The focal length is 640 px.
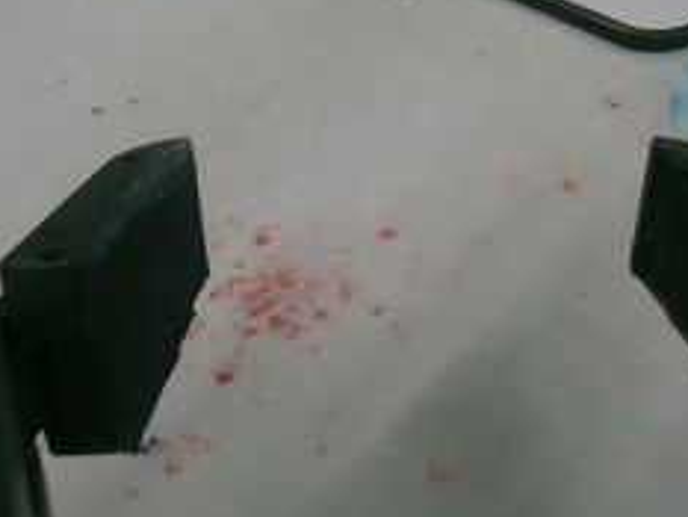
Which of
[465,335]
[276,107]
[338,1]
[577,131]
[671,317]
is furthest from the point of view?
[338,1]

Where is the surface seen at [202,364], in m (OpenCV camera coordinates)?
(-0.032, 0.024, 0.150)

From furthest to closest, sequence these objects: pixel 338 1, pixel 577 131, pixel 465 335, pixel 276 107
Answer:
pixel 338 1
pixel 276 107
pixel 577 131
pixel 465 335

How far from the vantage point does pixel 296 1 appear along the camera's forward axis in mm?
213

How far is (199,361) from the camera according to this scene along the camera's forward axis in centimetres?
15.1

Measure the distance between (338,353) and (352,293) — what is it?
15 millimetres

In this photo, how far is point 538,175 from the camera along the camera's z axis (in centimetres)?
15.5

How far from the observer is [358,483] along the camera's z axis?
0.421 ft

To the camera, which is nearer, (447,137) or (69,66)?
(447,137)

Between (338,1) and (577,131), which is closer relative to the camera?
(577,131)

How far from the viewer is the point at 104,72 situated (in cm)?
21.5

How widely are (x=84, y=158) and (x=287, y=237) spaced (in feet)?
0.249

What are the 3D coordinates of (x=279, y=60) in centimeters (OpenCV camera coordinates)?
(-2.0, -6.2, 19.9)

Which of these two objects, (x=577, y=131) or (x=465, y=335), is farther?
(x=577, y=131)

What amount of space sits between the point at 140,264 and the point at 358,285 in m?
0.071

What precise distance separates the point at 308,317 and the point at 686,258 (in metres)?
0.083

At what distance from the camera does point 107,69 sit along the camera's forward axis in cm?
21.6

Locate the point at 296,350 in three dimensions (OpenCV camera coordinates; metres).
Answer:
(-0.010, 0.020, 0.146)

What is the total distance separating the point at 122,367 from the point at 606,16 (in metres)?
0.159

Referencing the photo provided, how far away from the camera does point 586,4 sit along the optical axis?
178 mm

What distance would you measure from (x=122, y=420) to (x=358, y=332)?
7.0cm

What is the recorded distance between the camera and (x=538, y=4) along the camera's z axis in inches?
7.24

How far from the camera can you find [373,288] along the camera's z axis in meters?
0.150
